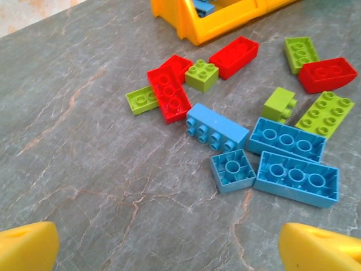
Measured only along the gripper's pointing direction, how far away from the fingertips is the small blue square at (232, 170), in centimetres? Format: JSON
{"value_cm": 12.5}
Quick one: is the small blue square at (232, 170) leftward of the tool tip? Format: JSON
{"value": false}
